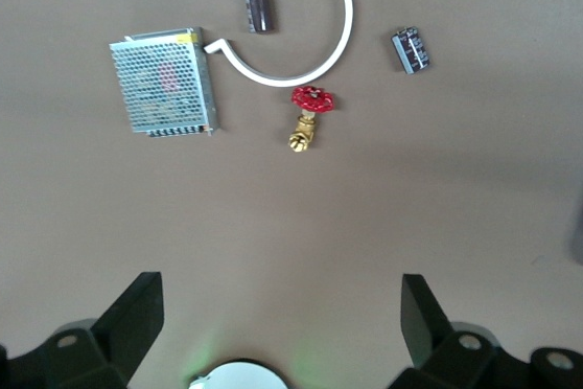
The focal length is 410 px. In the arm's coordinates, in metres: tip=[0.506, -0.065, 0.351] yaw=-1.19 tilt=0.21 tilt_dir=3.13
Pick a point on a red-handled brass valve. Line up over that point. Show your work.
Red-handled brass valve: at (309, 111)
Spot straight below the gripper: (322, 110)
Error right in the image ≈ -0.014 m
Error up in the image ≈ 0.006 m
Image right, in the arm's axes = (cos(yaw), sin(yaw)) = (cos(-1.19), sin(-1.19)) = (0.372, -0.928)
Image up, in the arm's axes = (-sin(yaw), cos(yaw)) = (0.928, 0.372)
Move = error right × image right + error up × image up = -0.014 × (0.372, -0.928) + 0.006 × (0.928, 0.372) = (0.000, 0.015) m
Target = tip + move = (0.506, -0.065) + (0.000, 0.015) = (0.506, -0.050) m
Distance to move = √(0.000² + 0.015²) = 0.015 m
Lined up before the move (within 0.02 m)? 0.015 < 0.02, so yes
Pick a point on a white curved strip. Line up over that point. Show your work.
White curved strip: at (334, 56)
Spot straight below the gripper: (322, 110)
Error right in the image ≈ 0.015 m
Error up in the image ≈ 0.068 m
Image right, in the arm's axes = (cos(yaw), sin(yaw)) = (cos(-1.19), sin(-1.19)) = (0.372, -0.928)
Image up, in the arm's axes = (-sin(yaw), cos(yaw)) = (0.928, 0.372)
Move = error right × image right + error up × image up = 0.015 × (0.372, -0.928) + 0.068 × (0.928, 0.372) = (0.069, 0.011) m
Target = tip + move = (0.506, -0.065) + (0.069, 0.011) = (0.575, -0.054) m
Distance to move = √(0.069² + 0.011²) = 0.070 m
Lined up before the move (within 0.02 m)? 0.070 ≥ 0.02, so no
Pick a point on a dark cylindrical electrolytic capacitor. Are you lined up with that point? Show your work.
Dark cylindrical electrolytic capacitor: at (259, 3)
Spot straight below the gripper: (322, 110)
Error right in the image ≈ -0.068 m
Error up in the image ≈ 0.129 m
Image right, in the arm's axes = (cos(yaw), sin(yaw)) = (cos(-1.19), sin(-1.19)) = (0.372, -0.928)
Image up, in the arm's axes = (-sin(yaw), cos(yaw)) = (0.928, 0.372)
Move = error right × image right + error up × image up = -0.068 × (0.372, -0.928) + 0.129 × (0.928, 0.372) = (0.094, 0.111) m
Target = tip + move = (0.506, -0.065) + (0.094, 0.111) = (0.600, 0.046) m
Distance to move = √(0.094² + 0.111²) = 0.145 m
Lined up (within 0.02 m)? 0.145 ≥ 0.02, so no
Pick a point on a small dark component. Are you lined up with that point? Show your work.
Small dark component: at (411, 50)
Spot straight below the gripper: (322, 110)
Error right in the image ≈ 0.102 m
Error up in the image ≈ 0.074 m
Image right, in the arm's axes = (cos(yaw), sin(yaw)) = (cos(-1.19), sin(-1.19)) = (0.372, -0.928)
Image up, in the arm's axes = (-sin(yaw), cos(yaw)) = (0.928, 0.372)
Move = error right × image right + error up × image up = 0.102 × (0.372, -0.928) + 0.074 × (0.928, 0.372) = (0.107, -0.067) m
Target = tip + move = (0.506, -0.065) + (0.107, -0.067) = (0.613, -0.132) m
Distance to move = √(0.107² + (-0.067)²) = 0.126 m
Lined up (within 0.02 m)? 0.126 ≥ 0.02, so no
